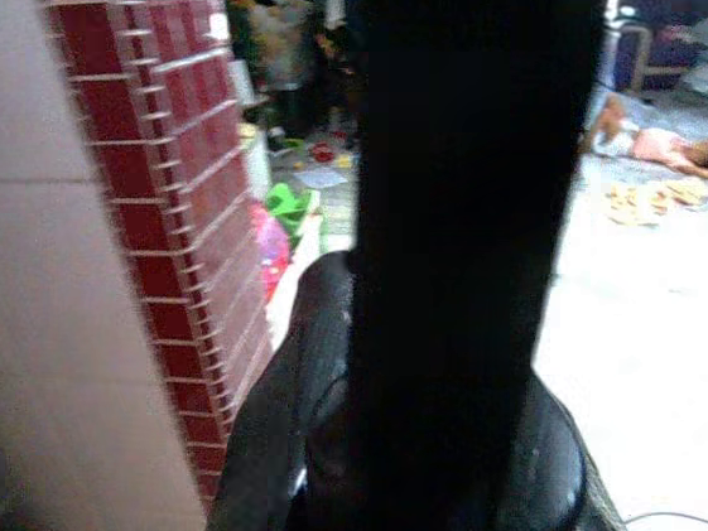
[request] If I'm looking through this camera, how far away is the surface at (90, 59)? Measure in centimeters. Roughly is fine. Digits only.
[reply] 37
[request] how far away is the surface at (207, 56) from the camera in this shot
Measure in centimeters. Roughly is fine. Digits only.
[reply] 48
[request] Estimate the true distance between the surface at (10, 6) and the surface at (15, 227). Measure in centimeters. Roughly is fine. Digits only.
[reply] 20
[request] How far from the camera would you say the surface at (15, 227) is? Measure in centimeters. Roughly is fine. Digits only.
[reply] 48
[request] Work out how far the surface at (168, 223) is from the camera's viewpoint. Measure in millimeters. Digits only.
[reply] 436
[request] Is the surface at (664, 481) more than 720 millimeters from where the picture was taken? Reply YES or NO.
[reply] YES.
